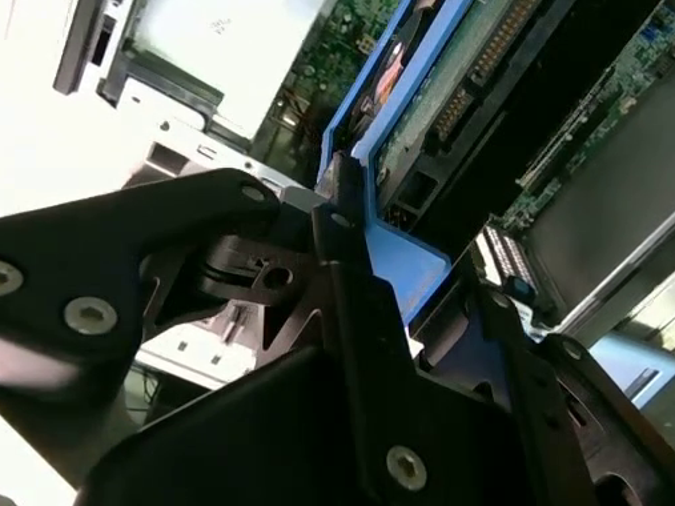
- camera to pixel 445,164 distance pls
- ~5.3 inches
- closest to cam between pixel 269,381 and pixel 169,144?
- pixel 269,381
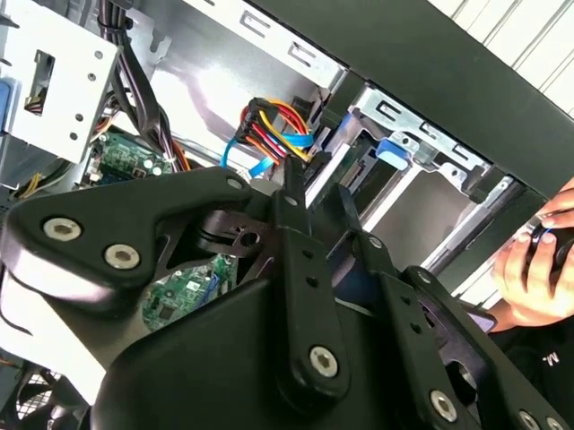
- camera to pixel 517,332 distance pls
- ~20.8 inches
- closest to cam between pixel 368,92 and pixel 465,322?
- pixel 465,322
